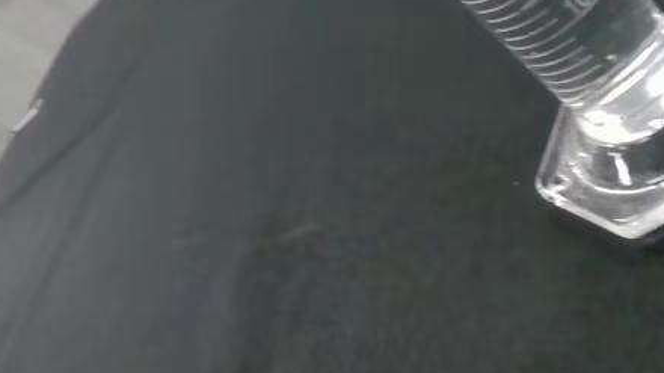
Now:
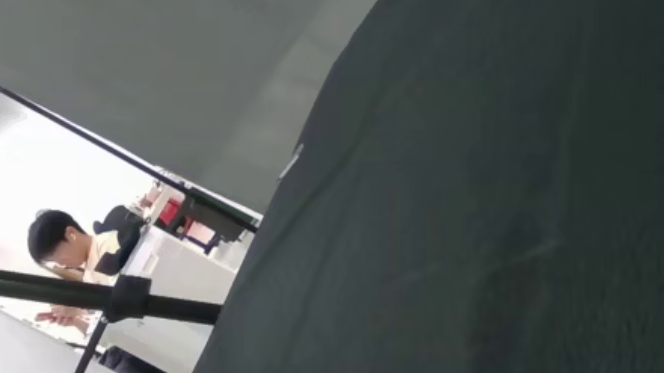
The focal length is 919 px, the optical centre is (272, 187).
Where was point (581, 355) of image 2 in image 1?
[333, 319]
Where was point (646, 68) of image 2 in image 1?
[392, 94]
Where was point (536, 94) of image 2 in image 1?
[296, 97]
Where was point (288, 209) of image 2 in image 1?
[27, 164]
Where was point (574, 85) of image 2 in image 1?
[330, 96]
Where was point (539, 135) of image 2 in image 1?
[298, 134]
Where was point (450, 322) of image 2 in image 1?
[214, 287]
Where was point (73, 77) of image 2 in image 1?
out of view
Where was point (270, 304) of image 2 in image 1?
[10, 257]
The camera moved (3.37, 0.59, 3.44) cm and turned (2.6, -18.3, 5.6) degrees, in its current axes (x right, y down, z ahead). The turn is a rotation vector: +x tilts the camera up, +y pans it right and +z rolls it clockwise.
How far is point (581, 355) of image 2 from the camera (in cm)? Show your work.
In image 1: (333, 319)
Lens distortion: small
Without the rotation = (333, 319) rotated by (-2.6, 18.3, -5.6) degrees = (663, 352)
Shift in x = 663 - 581 = 82 px
Pixels from centre = 663 - 272 = 391 px
Depth = (focal length * move right - pixels from centre * move ahead) / shift = (919 * 3.37 - 391 * 3.44) / 82 = (3097.03 - 1345.04) / 82 = 1751.99 / 82 = 21.4 cm
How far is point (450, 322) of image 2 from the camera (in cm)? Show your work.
In image 1: (214, 287)
Lens distortion: small
Without the rotation = (214, 287) rotated by (-2.6, 18.3, -5.6) degrees = (526, 324)
Shift in x = 526 - 450 = 76 px
Pixels from centre = 526 - 272 = 254 px
Depth = (focal length * move right - pixels from centre * move ahead) / shift = (919 * 3.37 - 254 * 3.44) / 76 = (3097.03 - 873.76) / 76 = 2223.27 / 76 = 29.3 cm
